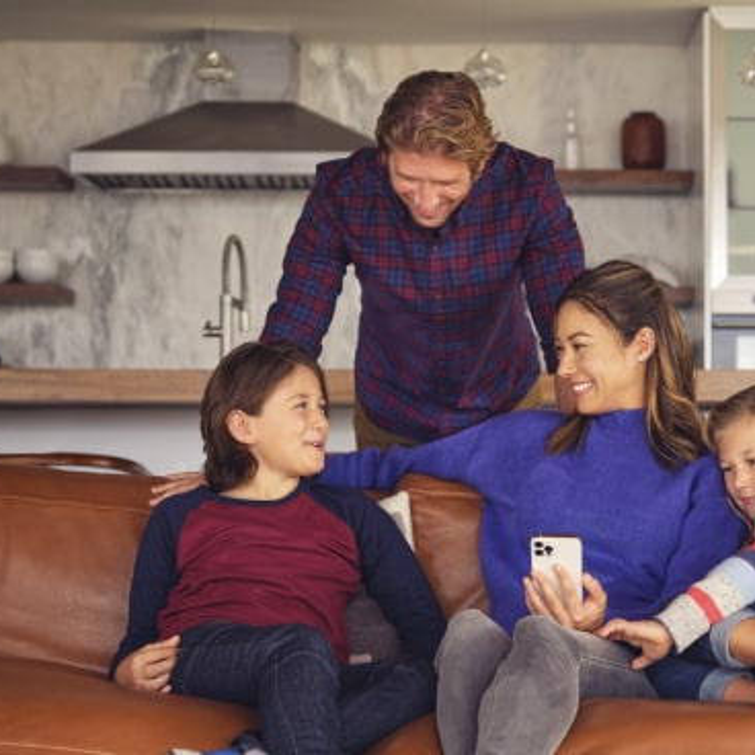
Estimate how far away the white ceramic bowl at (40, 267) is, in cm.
593.4
